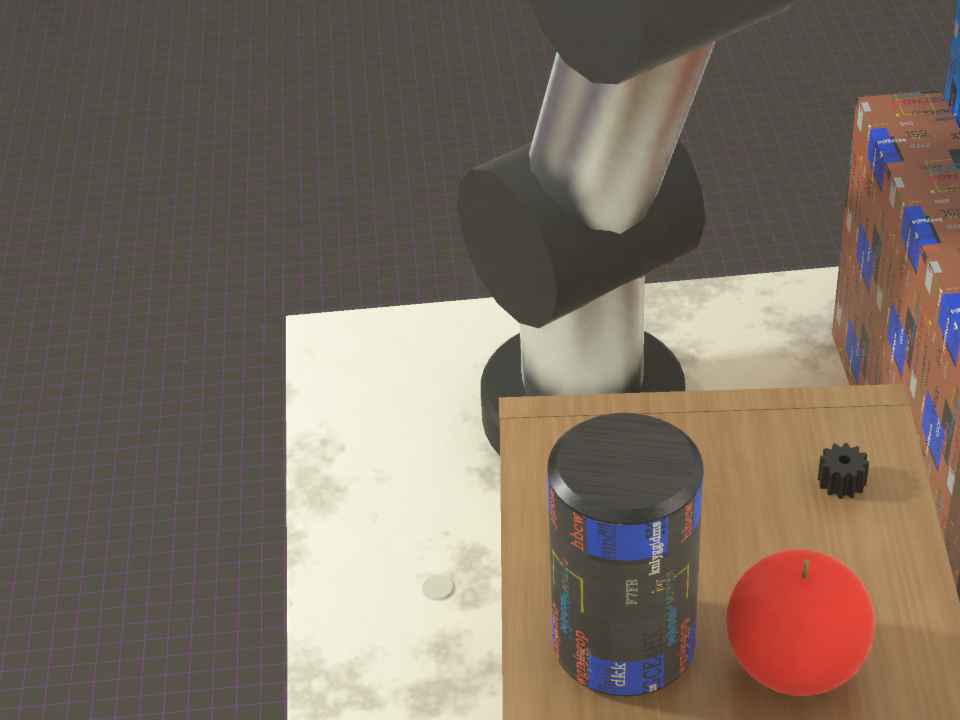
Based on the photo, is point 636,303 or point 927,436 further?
point 636,303

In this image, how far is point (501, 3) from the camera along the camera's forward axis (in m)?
3.398

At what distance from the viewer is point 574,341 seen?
114.7 cm

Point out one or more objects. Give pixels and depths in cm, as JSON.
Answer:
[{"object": "gear", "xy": [843, 470], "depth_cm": 91.3}, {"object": "can", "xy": [624, 552], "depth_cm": 76.6}]

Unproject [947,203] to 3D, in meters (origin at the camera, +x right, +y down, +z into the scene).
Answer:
(0.274, -0.092, 1.076)

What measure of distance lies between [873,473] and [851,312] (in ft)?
1.032

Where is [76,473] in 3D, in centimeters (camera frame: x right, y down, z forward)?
(-55.5, 15.6, 252.5)

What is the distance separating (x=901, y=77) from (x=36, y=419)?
61.68 inches

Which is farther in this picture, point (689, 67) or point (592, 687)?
point (689, 67)

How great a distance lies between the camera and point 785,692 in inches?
32.06

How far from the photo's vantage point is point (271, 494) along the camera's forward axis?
247.7 centimetres

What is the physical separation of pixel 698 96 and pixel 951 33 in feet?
1.610

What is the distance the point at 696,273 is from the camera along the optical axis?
2.784 m

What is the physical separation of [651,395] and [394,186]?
6.693 feet

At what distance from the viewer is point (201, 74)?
10.714 feet

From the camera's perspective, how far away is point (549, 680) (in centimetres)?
84.4

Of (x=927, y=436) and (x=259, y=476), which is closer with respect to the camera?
(x=927, y=436)

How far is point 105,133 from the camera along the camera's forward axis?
3.141 metres
